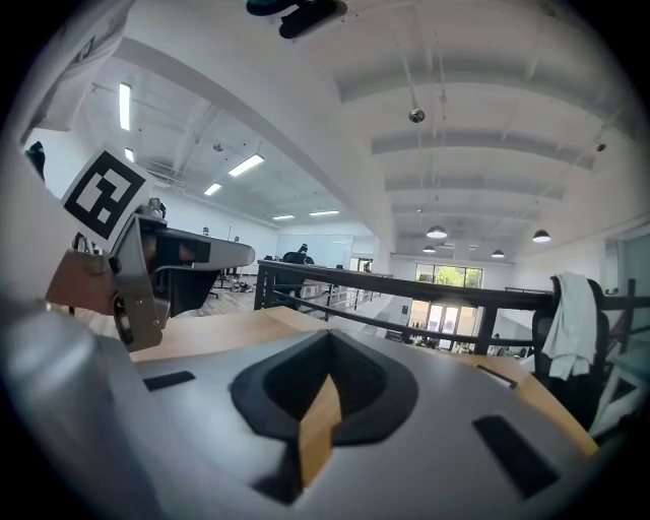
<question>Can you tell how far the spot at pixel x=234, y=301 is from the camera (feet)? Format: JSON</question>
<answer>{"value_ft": 9.6}</answer>
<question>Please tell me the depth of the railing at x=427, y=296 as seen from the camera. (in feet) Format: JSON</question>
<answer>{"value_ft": 2.1}</answer>
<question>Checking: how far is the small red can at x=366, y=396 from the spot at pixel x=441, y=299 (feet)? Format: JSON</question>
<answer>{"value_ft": null}</answer>
